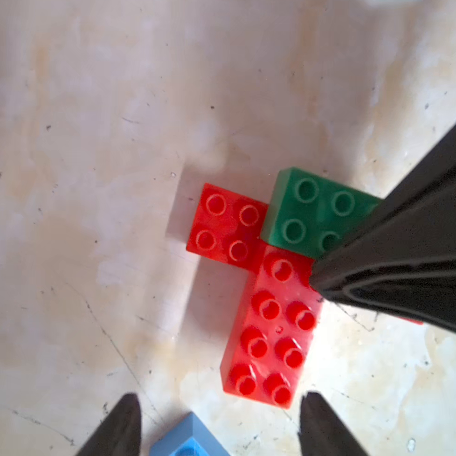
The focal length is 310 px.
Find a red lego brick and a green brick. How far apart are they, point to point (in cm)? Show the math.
Red lego brick: at (229, 219), depth ≈ 14.9 cm
Green brick: at (315, 208), depth ≈ 13.3 cm
Difference across the image ≈ 3.6 cm
Depth difference = 14.9 − 13.3 = 1.6 cm
Distance = √(difference across the image² + depth difference²) = √(3.6² + 1.6²) = 3.9 cm
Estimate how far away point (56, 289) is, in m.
0.16
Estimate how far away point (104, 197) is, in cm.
15.8
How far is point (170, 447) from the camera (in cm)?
15.9
